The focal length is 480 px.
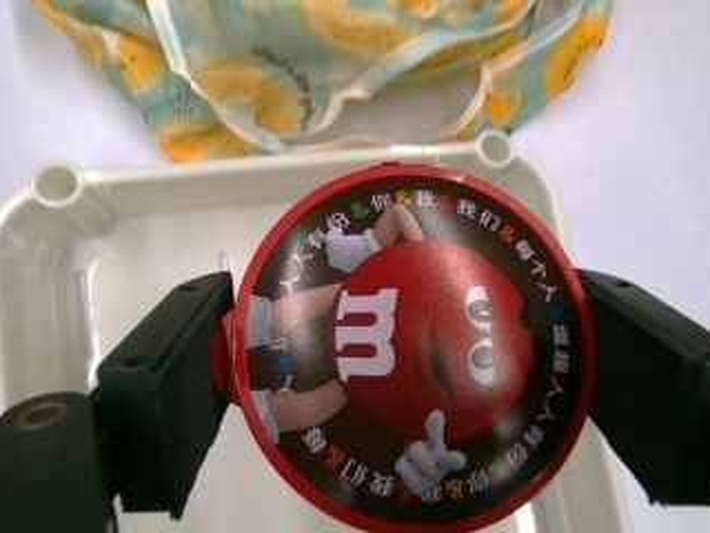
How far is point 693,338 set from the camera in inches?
2.71

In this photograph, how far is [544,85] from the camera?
0.747ft

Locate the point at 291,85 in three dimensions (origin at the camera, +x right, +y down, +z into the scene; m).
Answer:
(-0.025, -0.072, 0.192)

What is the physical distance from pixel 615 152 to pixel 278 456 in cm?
25.0

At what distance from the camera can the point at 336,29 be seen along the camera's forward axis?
0.17 m

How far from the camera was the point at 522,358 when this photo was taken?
0.08 meters

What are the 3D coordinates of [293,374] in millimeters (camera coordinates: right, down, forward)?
(-10, 18, 81)

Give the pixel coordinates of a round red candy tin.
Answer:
(411, 343)

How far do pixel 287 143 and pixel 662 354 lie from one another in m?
0.16

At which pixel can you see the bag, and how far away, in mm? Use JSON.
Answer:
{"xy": [320, 67], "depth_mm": 183}

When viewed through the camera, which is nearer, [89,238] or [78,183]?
[78,183]

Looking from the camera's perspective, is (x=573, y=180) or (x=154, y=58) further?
(x=573, y=180)

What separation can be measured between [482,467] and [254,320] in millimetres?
45

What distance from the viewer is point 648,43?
0.27 metres

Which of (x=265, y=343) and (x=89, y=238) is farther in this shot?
(x=89, y=238)

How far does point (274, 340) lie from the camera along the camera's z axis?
8.1cm

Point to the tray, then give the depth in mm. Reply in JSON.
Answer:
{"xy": [32, 254], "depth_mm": 170}

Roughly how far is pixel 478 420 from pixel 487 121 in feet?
0.57

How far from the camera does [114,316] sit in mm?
191

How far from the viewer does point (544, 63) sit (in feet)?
0.72
